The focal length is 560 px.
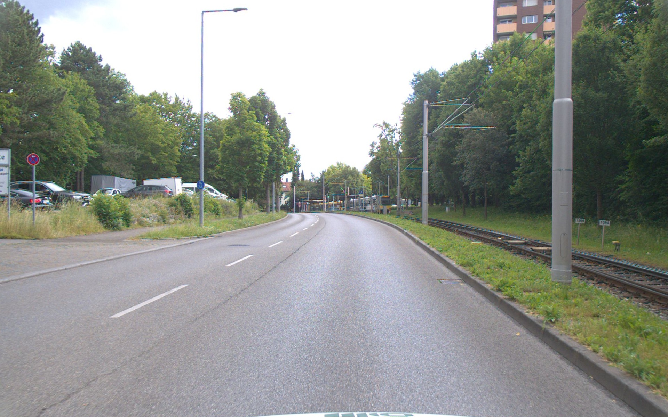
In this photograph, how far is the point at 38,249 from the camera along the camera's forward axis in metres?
17.6

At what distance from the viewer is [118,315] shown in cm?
756

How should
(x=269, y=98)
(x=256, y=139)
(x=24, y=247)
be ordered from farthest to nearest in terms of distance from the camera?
1. (x=269, y=98)
2. (x=256, y=139)
3. (x=24, y=247)

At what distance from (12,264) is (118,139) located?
60.4 metres

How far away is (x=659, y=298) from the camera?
986 cm

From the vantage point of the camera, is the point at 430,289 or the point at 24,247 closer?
the point at 430,289

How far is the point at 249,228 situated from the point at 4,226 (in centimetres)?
1390

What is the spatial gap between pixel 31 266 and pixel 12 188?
1060 centimetres

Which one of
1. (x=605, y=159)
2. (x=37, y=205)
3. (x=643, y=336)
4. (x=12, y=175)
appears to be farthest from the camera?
(x=605, y=159)

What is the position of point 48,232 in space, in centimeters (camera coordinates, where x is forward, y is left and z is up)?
(2102, 1090, -99)

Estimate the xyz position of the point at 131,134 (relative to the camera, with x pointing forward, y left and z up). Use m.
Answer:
(70.12, 25.96, 8.37)

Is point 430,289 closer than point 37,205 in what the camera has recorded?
Yes

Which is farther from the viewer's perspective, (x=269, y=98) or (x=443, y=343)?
(x=269, y=98)

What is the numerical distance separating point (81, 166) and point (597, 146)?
171 ft

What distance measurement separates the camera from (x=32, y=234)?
67.3 feet

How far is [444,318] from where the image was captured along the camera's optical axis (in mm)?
7566

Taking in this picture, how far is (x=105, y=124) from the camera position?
60915 millimetres

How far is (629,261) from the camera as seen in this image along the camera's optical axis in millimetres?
16252

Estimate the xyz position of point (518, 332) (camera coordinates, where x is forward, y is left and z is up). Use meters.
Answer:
(6.83, -2.17, -1.48)

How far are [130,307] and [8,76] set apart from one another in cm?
4069

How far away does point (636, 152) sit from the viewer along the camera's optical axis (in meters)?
28.6

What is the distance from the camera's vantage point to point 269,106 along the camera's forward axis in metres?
50.4

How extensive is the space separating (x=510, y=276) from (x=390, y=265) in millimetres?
4024
